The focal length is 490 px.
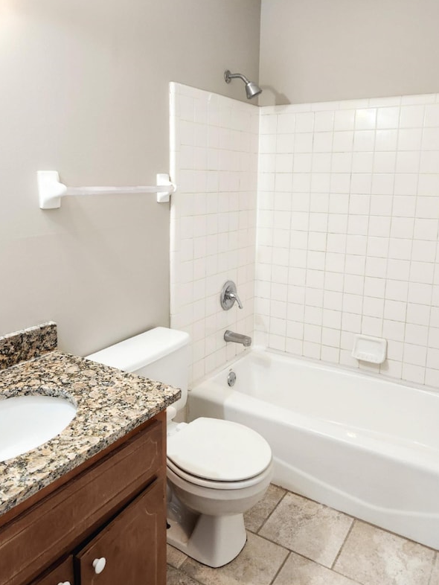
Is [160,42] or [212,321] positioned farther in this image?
[212,321]

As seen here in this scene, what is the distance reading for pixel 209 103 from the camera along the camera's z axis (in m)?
2.32

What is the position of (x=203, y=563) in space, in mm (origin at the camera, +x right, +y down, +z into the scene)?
(-61, 1038, 1904)

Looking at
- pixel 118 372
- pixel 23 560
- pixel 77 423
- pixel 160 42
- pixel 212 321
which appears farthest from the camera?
pixel 212 321

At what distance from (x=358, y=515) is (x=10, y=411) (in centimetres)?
156

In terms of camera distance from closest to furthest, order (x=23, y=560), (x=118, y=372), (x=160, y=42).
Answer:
(x=23, y=560) < (x=118, y=372) < (x=160, y=42)

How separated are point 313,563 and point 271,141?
6.83 ft

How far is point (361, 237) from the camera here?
258 centimetres

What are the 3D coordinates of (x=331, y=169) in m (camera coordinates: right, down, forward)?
(0.59, -0.65, 2.61)

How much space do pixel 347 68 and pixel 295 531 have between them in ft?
7.20

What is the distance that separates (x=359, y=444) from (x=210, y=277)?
41.2 inches

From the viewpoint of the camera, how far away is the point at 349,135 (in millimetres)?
2523

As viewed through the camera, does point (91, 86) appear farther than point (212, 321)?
No

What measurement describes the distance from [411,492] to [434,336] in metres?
0.80

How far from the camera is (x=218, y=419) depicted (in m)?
2.21

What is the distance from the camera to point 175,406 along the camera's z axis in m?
2.14

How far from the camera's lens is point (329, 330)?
9.08ft

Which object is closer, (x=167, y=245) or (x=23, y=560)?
(x=23, y=560)

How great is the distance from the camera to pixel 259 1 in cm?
264

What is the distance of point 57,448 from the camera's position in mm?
1063

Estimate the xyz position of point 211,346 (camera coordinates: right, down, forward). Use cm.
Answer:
(-4, 28, 260)

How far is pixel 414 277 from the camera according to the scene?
2.47 metres

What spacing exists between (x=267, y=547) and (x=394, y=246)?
1517 millimetres
